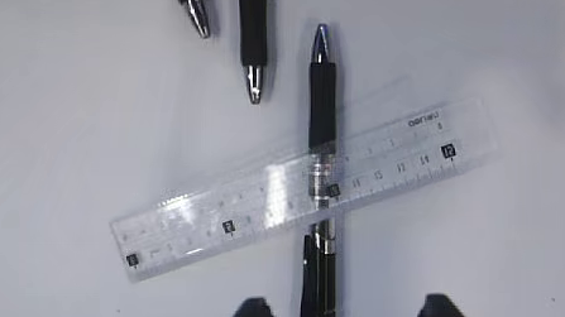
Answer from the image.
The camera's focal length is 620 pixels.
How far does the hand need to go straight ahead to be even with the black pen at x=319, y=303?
12.3 centimetres
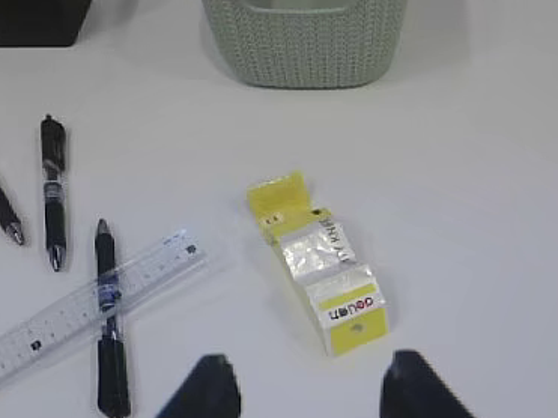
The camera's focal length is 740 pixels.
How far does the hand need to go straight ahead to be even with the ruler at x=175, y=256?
29.0 centimetres
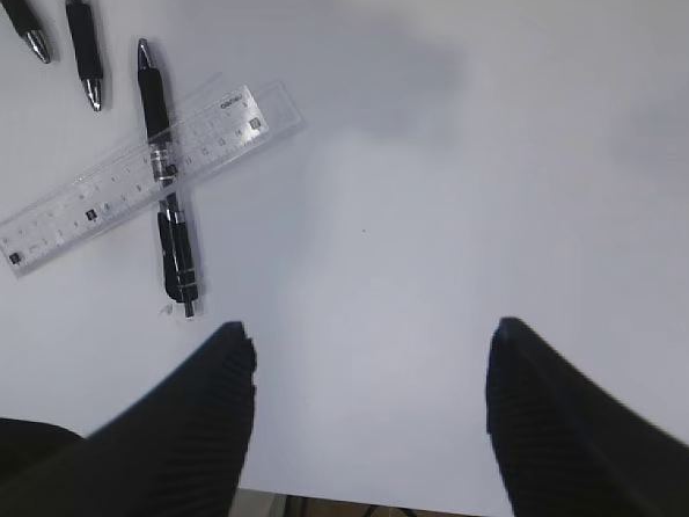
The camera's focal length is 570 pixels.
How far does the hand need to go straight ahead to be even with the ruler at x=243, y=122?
18.5 centimetres
